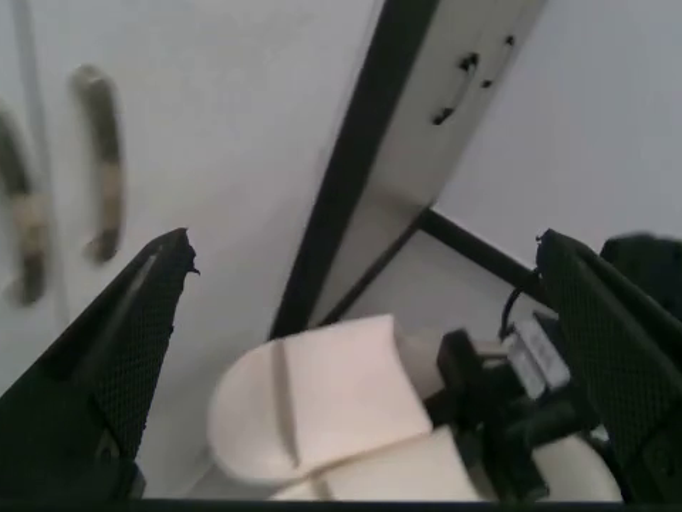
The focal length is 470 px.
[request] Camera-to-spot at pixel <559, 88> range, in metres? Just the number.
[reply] 1.109
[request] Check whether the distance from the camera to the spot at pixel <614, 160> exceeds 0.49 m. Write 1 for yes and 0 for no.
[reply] 1
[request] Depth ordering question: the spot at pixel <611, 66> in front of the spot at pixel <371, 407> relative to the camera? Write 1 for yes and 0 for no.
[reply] 0
